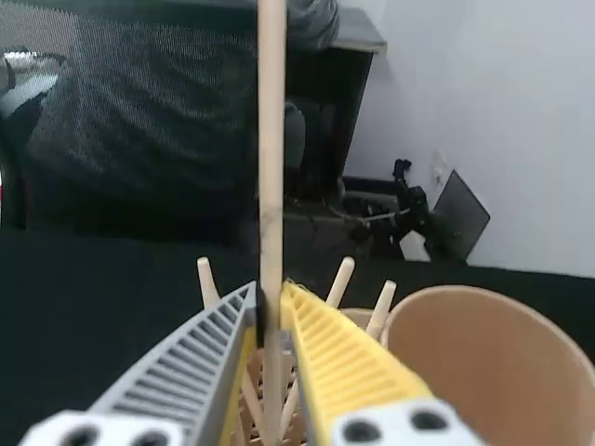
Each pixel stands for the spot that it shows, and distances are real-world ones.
What's the straight distance from the spot at pixel x=413, y=139 over to the spot at pixel x=436, y=322?
Answer: 1.377 m
Tell me which of the spot at pixel x=160, y=111 and the spot at pixel x=551, y=239 is more distant from the lens.
Answer: The spot at pixel x=551, y=239
How far back from the lens is the spot at pixel x=413, y=139?
Answer: 1.476 m
